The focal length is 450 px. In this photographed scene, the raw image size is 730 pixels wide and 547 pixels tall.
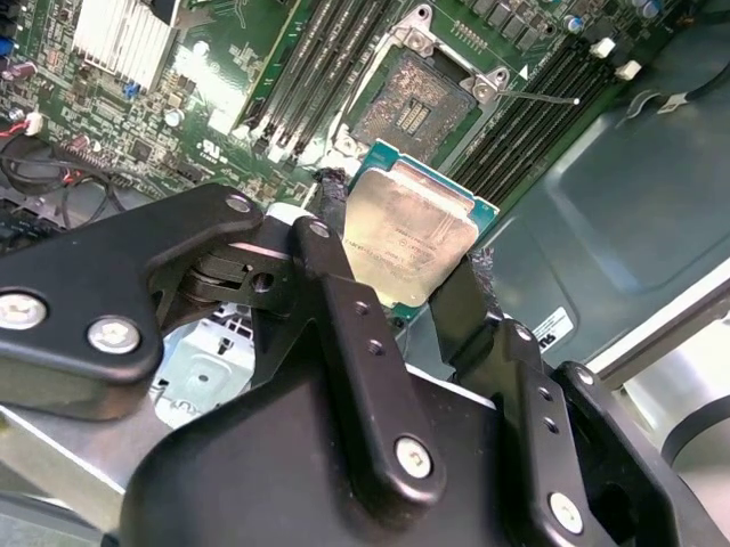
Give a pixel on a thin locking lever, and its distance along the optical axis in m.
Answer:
(546, 99), 0.259 m

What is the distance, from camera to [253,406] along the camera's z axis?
64mm

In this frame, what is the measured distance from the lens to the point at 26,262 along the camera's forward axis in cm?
6.3

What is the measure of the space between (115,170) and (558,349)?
0.285 meters

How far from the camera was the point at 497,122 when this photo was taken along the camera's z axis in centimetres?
26.8

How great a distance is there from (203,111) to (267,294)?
0.209 m

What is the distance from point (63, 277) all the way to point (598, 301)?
0.662 ft

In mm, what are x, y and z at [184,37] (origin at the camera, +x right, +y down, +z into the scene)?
(-100, -131, 250)

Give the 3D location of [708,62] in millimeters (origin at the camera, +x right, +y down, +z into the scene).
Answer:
(164, -99, 213)

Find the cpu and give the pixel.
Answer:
(412, 234)

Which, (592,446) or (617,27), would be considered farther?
(617,27)

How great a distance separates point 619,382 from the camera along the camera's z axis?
17.8 centimetres

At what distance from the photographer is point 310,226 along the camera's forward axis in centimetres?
11.0

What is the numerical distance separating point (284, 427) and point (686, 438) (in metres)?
0.336

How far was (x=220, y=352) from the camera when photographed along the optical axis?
0.271 m

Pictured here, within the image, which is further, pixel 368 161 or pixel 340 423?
pixel 368 161

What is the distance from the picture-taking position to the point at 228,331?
0.275m

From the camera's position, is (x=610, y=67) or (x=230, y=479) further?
(x=610, y=67)

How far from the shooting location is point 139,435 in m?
0.061
